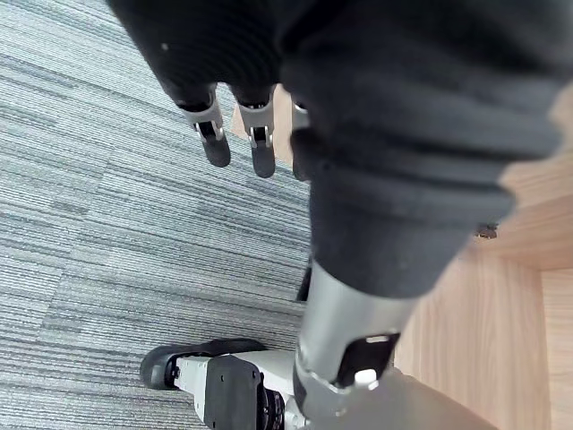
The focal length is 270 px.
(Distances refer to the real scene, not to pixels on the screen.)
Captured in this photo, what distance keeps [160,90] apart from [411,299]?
0.605 metres

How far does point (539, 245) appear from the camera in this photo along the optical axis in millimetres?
508

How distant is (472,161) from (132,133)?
22.06 inches

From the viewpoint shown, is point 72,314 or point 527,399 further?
point 527,399

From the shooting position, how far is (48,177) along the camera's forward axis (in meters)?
0.423

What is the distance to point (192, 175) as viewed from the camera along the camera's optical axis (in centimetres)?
50.3

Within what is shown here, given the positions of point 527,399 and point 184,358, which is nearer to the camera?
point 184,358

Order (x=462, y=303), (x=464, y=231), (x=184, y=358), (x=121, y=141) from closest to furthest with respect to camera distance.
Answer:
1. (x=464, y=231)
2. (x=184, y=358)
3. (x=121, y=141)
4. (x=462, y=303)

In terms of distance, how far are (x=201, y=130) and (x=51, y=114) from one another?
1.520 ft

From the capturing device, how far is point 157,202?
1.542 feet

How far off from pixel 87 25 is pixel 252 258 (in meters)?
0.530

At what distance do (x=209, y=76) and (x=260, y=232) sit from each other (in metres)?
0.453

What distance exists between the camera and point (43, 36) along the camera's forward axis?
46.6cm

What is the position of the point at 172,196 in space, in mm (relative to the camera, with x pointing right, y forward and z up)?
(-217, 482, 46)

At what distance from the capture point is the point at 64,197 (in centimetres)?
42.4

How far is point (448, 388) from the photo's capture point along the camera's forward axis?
1.656ft

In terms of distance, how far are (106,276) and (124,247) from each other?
4.9 centimetres

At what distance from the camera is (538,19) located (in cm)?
3.5

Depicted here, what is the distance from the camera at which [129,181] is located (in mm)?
462

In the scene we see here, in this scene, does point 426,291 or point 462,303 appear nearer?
point 426,291

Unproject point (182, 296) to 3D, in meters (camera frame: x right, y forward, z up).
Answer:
(-0.186, 0.450, -0.124)

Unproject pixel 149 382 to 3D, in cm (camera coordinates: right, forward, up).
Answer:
(-20.5, 38.5, -22.8)

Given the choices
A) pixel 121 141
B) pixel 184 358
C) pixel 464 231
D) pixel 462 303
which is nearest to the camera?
pixel 464 231
